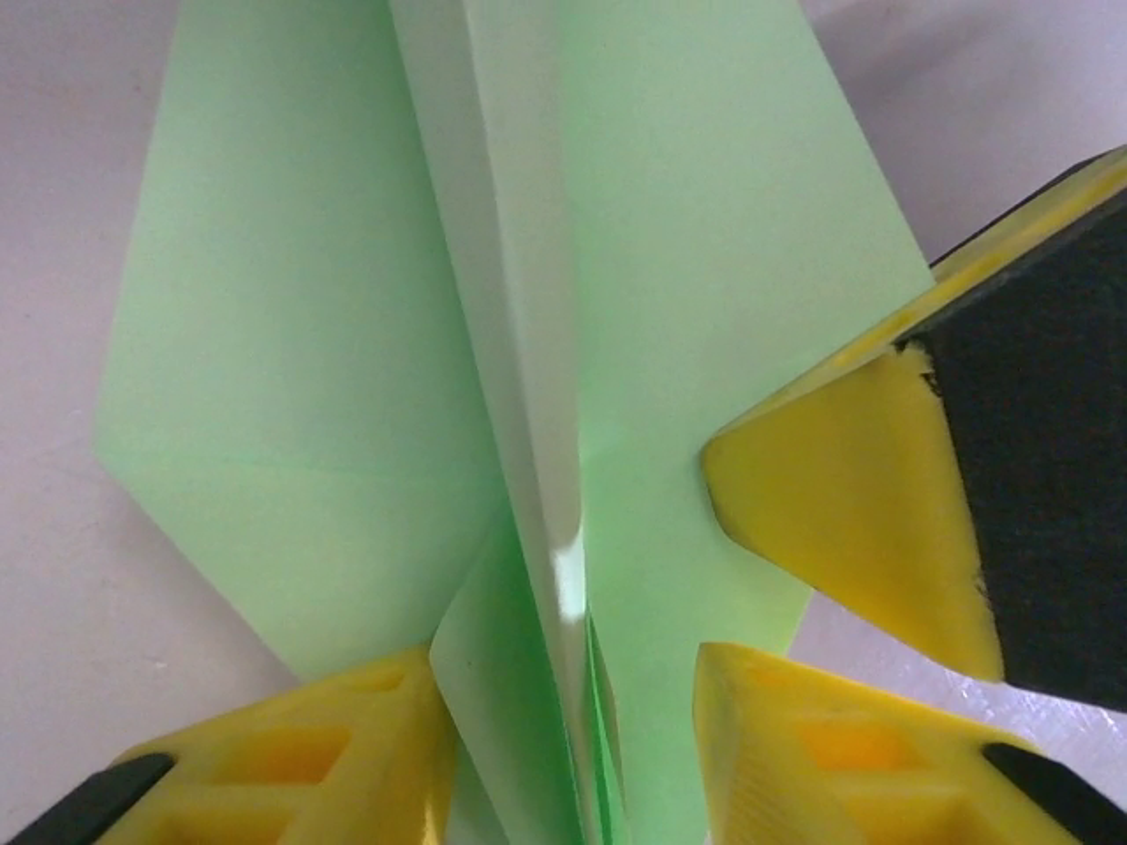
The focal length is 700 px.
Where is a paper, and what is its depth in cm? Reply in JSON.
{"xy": [294, 423], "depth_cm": 9.4}
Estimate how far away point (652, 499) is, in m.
0.103
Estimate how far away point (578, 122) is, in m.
0.109
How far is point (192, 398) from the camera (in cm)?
9.0
